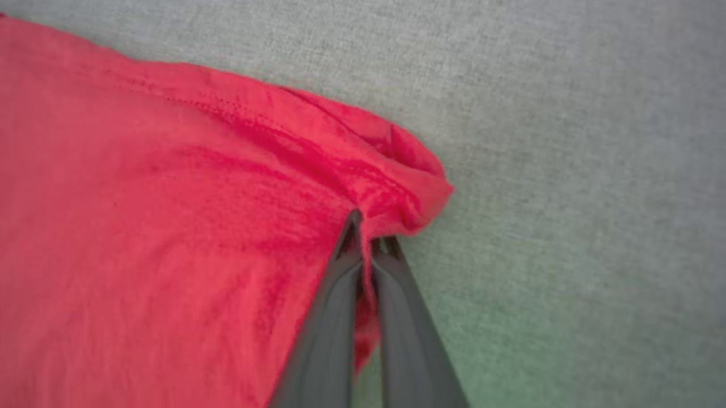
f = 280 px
Question: Tell me how far into the scene the spot at pixel (144, 137) sits, measured from the camera. Measure in metres.
Answer: 0.119

Question: What depth does the camera see the spot at pixel (110, 135) at, in metres?
Answer: 0.120

Question: does the spot at pixel (315, 124) exceed 0.18 m in distance from the camera
Answer: No

Question: What is the depth value of the spot at pixel (398, 88), in metres?
Answer: 0.110

Question: Estimate, in the real 3D scene, the distance from the spot at pixel (144, 137) to the spot at pixel (398, 88). Measure in metres.
Answer: 0.111

Question: In the actual world, the spot at pixel (150, 135) is how far from the spot at pixel (382, 100), in metres?
Answer: 0.102

Question: how far is it the spot at pixel (315, 124) to the spot at pixel (567, 195)
Measure in metres.
Answer: 0.098

